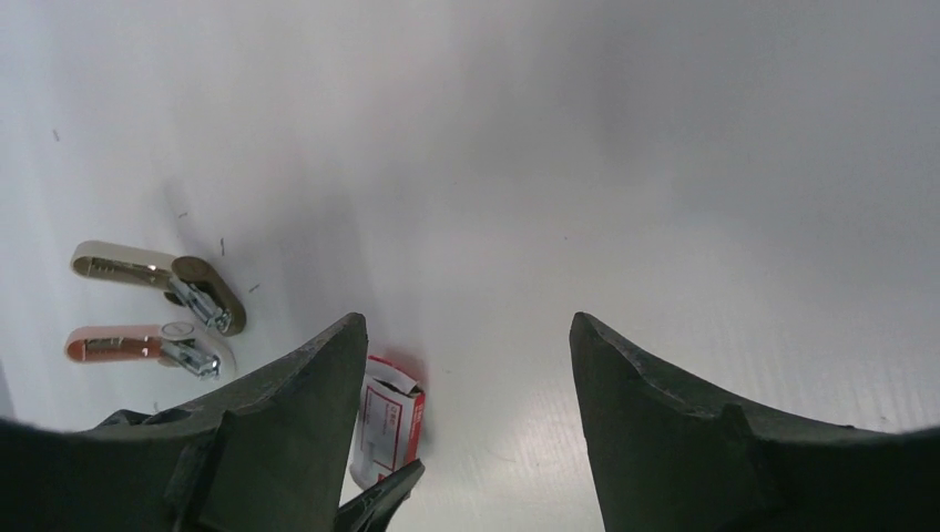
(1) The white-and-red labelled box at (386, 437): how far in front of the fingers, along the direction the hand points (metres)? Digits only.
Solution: 0.008
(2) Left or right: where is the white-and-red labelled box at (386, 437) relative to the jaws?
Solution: left
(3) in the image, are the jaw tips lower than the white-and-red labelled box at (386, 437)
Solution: no
